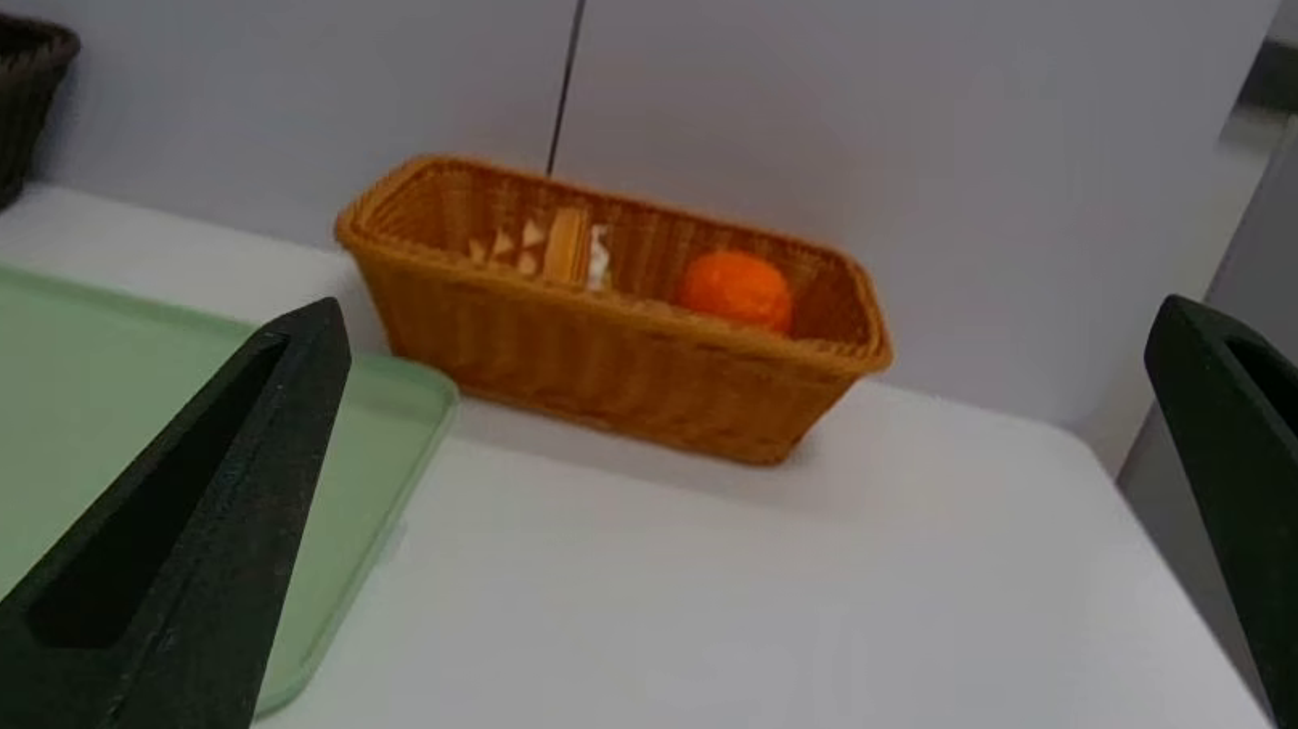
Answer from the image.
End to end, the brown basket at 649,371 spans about 0.259 m.
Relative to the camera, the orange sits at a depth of 0.596 m.
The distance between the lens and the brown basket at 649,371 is 0.537 m.
